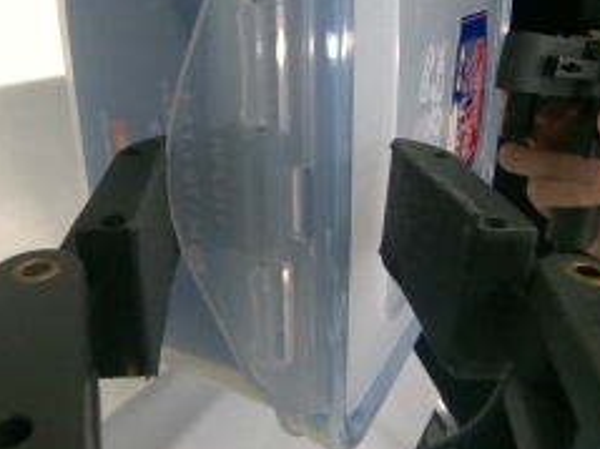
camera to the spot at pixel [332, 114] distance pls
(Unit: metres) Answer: 0.103 metres
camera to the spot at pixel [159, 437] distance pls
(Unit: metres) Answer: 0.370 metres
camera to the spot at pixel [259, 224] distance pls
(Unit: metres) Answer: 0.110 metres
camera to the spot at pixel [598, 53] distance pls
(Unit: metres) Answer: 0.244 metres
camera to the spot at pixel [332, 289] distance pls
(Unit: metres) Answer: 0.111 metres
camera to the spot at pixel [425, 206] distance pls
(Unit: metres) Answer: 0.096 metres
